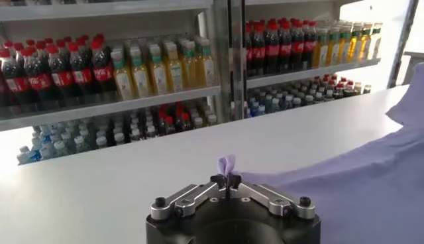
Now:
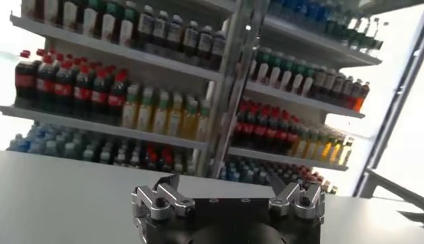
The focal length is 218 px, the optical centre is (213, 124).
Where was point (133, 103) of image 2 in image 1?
[124, 69]
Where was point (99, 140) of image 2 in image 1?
[107, 123]
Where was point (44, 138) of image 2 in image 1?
[51, 142]
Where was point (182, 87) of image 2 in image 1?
[170, 32]
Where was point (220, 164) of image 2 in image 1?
[243, 103]
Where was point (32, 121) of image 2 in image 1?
[31, 128]
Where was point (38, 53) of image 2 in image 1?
out of view
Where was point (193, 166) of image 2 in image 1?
[213, 115]
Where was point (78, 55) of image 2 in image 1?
[39, 37]
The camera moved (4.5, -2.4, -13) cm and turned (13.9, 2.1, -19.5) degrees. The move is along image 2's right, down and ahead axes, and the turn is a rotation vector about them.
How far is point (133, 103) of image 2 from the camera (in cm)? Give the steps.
In image 1: (124, 69)
Lens distortion: small
Without the rotation = (124, 69) rotated by (-13.9, -2.1, 19.5) degrees = (133, 95)
Parallax in y = 95 − 103 = -8 px, too small to triangulate
Depth ≈ 102.7 cm
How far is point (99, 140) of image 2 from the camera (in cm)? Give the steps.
In image 1: (107, 123)
Lens distortion: small
Without the rotation = (107, 123) rotated by (-13.9, -2.1, 19.5) degrees = (94, 138)
Parallax in x = 94 − 99 = -5 px, too small to triangulate
Depth ≈ 118.9 cm
